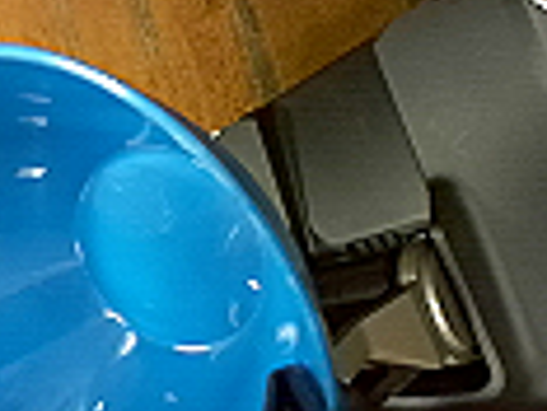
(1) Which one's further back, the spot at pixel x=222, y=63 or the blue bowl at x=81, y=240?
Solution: The more distant is the spot at pixel x=222, y=63.
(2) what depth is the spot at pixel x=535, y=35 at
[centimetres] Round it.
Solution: Depth: 40 cm.
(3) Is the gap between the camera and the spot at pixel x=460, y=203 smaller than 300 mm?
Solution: no
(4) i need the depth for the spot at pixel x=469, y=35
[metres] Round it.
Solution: Its depth is about 0.43 m.
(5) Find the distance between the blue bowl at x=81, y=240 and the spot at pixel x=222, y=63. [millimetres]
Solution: Straight line: 822 mm.
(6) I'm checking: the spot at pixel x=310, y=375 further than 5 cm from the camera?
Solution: yes
